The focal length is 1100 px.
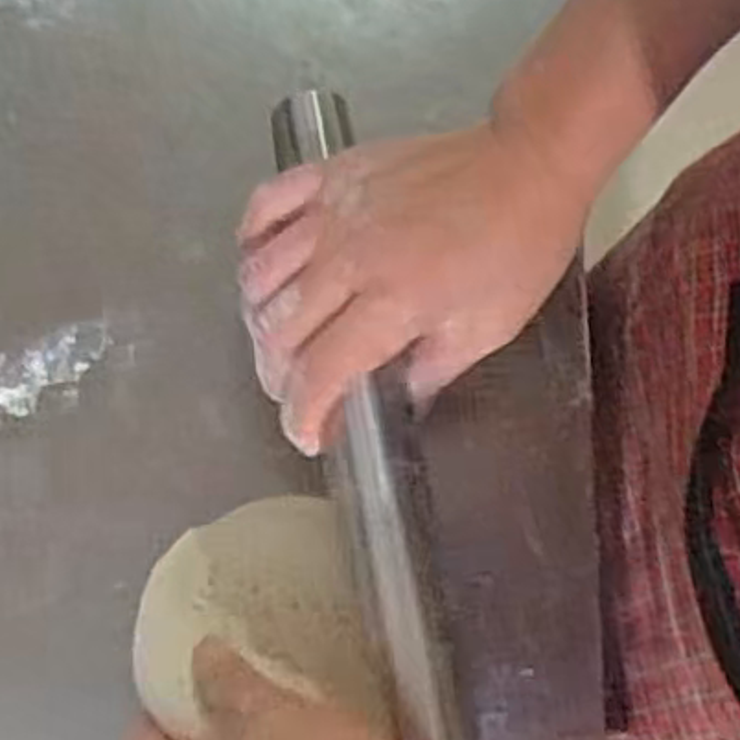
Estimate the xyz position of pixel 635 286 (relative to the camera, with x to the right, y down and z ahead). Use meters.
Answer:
(0.113, -0.036, 0.466)

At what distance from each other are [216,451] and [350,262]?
0.376 ft

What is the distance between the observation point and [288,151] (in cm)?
41.8

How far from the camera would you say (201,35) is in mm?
500

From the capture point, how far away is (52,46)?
491 mm

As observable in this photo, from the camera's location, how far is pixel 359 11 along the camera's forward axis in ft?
1.671

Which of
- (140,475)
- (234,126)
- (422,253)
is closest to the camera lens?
(422,253)

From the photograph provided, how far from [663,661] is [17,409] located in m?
0.275

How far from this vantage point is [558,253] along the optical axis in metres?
0.378

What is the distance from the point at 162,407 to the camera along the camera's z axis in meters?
0.449

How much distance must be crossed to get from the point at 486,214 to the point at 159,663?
7.63 inches

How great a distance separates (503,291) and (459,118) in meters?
0.146

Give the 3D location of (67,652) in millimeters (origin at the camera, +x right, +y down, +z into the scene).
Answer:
(-110, 102, 420)

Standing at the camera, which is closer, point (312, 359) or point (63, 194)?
point (312, 359)

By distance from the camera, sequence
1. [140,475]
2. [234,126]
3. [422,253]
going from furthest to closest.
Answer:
[234,126], [140,475], [422,253]

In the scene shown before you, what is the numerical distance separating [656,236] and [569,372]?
7.1 cm

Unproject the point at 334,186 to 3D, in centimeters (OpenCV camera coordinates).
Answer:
(-1.3, -6.5, 38.3)

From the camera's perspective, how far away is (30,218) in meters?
0.469

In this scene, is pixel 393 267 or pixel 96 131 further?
pixel 96 131

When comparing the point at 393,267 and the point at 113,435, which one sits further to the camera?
the point at 113,435

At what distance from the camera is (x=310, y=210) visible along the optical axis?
383mm

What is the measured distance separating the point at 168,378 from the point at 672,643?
224mm

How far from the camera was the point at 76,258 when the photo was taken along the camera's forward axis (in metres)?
0.465
